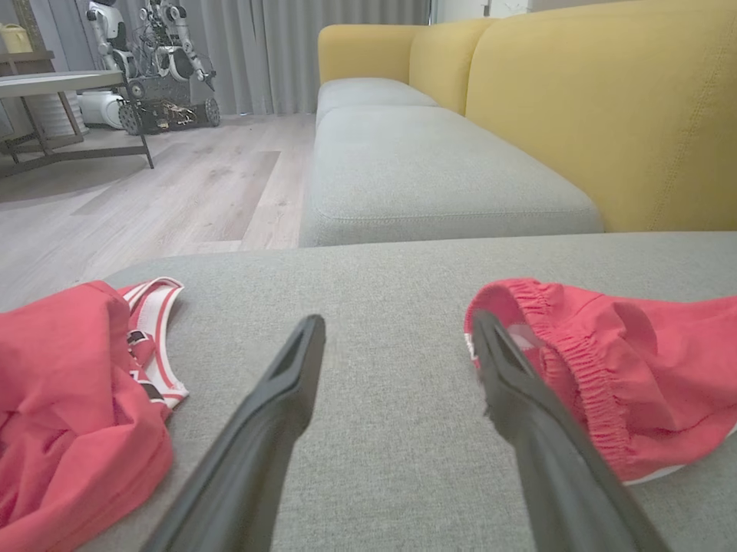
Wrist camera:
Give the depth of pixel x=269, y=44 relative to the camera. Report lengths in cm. roughly 331.1cm
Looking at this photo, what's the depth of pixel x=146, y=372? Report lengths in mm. roughly 283mm
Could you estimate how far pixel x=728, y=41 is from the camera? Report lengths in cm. roughly 50.1cm
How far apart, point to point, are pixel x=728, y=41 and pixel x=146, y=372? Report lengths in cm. roughly 84.1cm
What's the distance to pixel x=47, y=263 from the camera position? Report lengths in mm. roughly 1223mm
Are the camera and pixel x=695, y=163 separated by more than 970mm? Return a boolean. false
